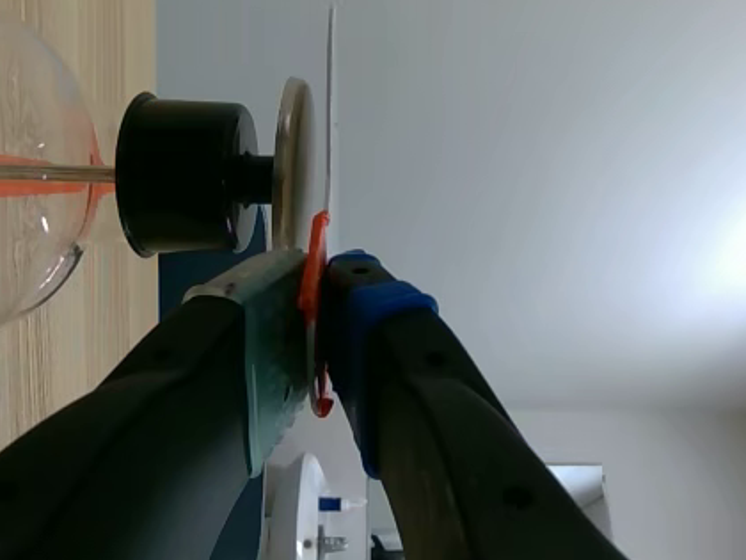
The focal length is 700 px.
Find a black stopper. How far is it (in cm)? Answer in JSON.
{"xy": [190, 175], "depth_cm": 15.4}
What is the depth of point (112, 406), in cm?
7.6
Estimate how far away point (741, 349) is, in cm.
236.7
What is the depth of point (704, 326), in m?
2.227
